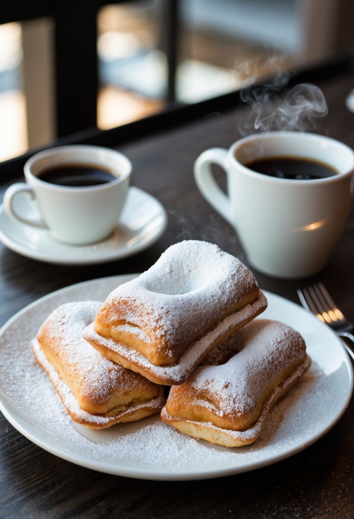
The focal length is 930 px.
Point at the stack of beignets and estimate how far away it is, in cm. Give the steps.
Location: (173, 350)
Endpoints: (33, 352), (303, 346)
Span in pixels = √((303 - 33)² + (352 - 346)²) = 270 px
Actual span ≈ 14.1 cm
Distance from the camera = focal length × actual span / span in pixels = 930 × 14.1 / 270 = 48.6 cm
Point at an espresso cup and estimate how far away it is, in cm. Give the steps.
Location: (74, 201)
Endpoints: (4, 204), (129, 185)
Span in pixels = √((129 - 4)² + (204 - 185)²) = 126 px
Actual span ≈ 8.9 cm
Distance from the camera = focal length × actual span / span in pixels = 930 × 8.9 / 126 = 65.7 cm
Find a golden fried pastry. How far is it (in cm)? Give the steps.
Location: (175, 312)
Endpoints: (102, 354), (248, 271)
Span in pixels = √((248 - 102)² + (354 - 271)²) = 168 px
Actual span ≈ 8.7 cm
Distance from the camera = focal length × actual span / span in pixels = 930 × 8.7 / 168 = 48.2 cm
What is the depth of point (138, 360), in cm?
47.5
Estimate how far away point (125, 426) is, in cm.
48.6
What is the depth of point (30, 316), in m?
0.550
